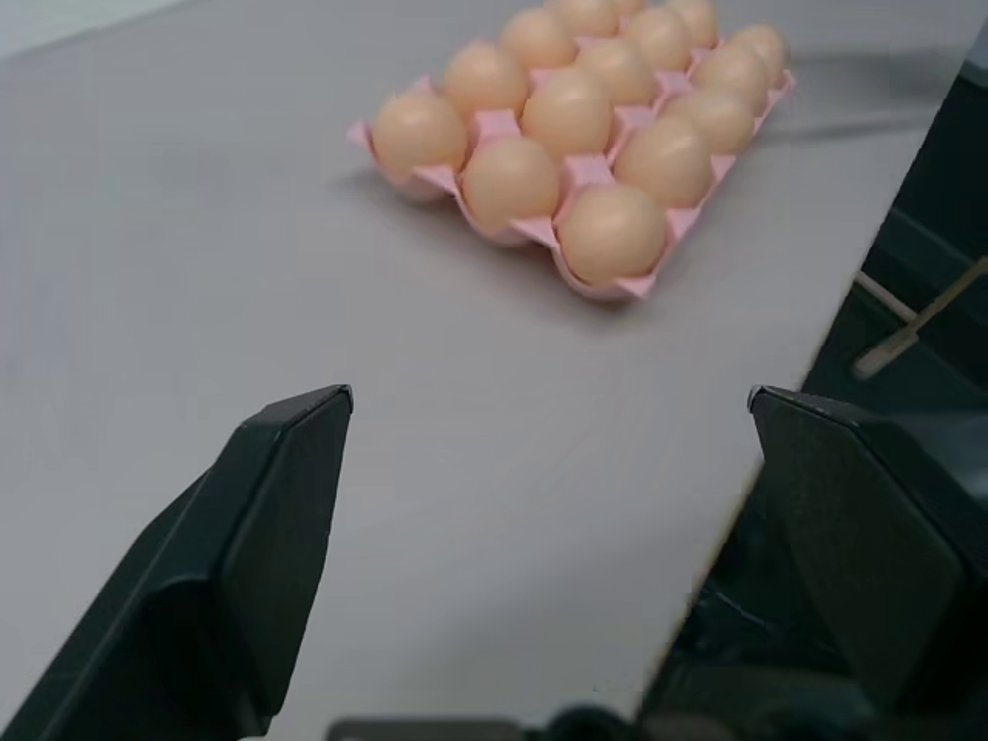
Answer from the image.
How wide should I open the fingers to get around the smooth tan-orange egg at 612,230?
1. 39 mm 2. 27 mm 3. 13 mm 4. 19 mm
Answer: 1
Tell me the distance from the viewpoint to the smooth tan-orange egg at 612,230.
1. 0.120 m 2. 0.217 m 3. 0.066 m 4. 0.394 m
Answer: 2
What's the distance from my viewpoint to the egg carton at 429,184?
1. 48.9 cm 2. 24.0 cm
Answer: 2
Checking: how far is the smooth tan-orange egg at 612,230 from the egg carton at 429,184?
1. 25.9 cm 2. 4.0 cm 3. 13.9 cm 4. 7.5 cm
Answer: 4
